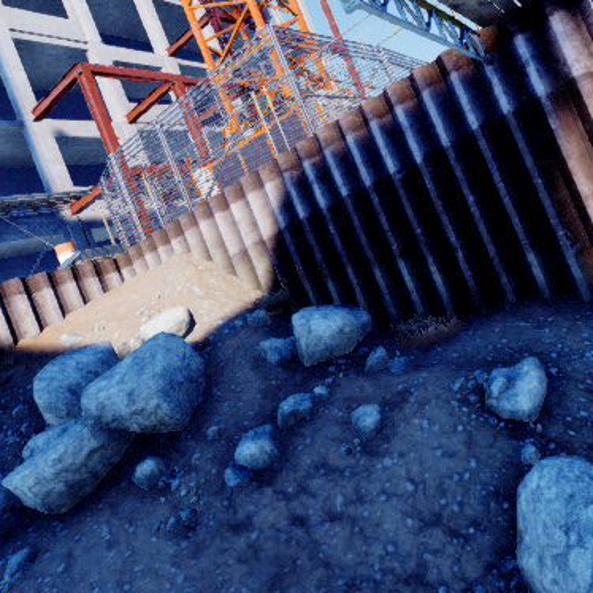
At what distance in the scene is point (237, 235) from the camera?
1040 cm

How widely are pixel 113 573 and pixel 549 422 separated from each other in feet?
14.7

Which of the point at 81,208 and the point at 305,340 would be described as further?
the point at 81,208

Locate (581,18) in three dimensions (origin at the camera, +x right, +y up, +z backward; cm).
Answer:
(365, 358, -567)

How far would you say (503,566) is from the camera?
410cm

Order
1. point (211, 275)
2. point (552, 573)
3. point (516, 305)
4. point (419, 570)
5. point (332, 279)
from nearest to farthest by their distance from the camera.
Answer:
1. point (552, 573)
2. point (419, 570)
3. point (516, 305)
4. point (332, 279)
5. point (211, 275)

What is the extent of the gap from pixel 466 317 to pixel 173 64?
981 inches

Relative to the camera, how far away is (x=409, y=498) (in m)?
4.94

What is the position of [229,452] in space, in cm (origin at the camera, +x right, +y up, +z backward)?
(-73, -181, -653)

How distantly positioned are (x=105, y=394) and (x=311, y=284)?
12.6 ft

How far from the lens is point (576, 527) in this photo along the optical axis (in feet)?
10.8

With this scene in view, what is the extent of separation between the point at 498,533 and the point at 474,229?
14.2 ft

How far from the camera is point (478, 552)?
14.1 feet

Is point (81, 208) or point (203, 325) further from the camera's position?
point (81, 208)

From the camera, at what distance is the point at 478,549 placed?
4.32m

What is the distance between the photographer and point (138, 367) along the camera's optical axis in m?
7.25

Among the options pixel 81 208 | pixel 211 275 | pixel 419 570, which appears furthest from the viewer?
pixel 81 208

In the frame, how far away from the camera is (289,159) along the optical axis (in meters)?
9.06

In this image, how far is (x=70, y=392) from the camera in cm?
837

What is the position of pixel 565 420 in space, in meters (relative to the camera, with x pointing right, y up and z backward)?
(2.65, -1.22, -4.78)

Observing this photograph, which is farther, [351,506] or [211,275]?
[211,275]

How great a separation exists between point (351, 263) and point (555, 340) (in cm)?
376

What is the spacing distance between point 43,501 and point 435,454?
4570 millimetres
